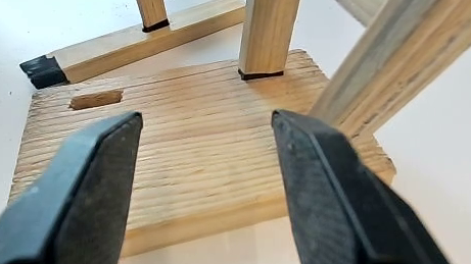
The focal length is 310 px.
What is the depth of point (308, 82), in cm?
22.2
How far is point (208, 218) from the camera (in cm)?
16.4
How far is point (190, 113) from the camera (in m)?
0.208
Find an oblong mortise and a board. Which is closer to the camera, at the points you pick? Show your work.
Oblong mortise: at (97, 99), depth ≈ 22.4 cm
Board: at (208, 179), depth ≈ 17.2 cm
Comparison: 17.2 < 22.4
Closer: board
